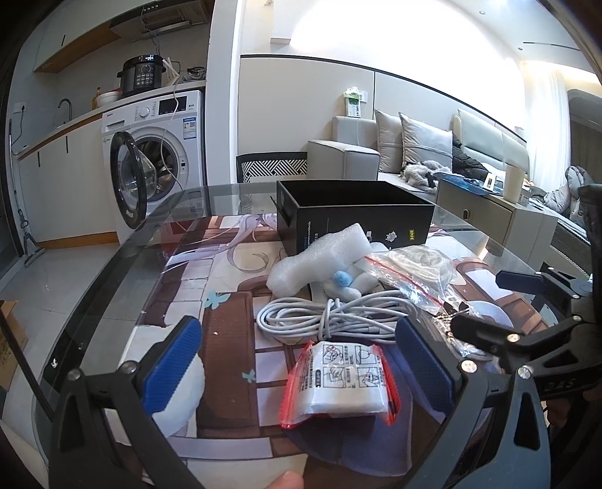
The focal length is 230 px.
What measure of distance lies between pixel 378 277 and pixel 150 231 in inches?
14.36

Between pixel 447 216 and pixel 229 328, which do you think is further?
pixel 447 216

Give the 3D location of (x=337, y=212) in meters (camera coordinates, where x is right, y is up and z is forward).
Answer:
(0.037, 0.037, 0.222)

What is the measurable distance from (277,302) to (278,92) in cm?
167.4

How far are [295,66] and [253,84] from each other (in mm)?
334

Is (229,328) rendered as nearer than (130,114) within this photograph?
Yes

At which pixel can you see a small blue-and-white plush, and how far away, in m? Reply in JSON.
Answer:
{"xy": [347, 281], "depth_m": 0.177}

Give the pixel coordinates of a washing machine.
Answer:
(154,158)

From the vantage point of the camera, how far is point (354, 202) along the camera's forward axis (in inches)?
13.64

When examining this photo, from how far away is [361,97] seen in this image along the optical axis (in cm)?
142.5

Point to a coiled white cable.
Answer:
(331, 314)

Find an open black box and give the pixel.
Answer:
(354,218)

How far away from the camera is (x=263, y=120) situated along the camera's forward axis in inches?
57.84

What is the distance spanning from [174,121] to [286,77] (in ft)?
2.996

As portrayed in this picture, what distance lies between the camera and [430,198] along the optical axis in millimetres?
1085

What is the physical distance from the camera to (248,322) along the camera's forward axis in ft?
0.597

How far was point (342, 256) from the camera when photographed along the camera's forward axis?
0.182m

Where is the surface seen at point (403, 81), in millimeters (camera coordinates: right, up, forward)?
(871, 1421, 1419)

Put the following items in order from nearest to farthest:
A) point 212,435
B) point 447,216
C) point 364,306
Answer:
point 212,435
point 364,306
point 447,216

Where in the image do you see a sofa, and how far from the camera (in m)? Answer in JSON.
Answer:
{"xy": [344, 161], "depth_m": 0.969}

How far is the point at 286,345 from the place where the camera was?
16.3 centimetres

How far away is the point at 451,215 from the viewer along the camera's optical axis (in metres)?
0.461
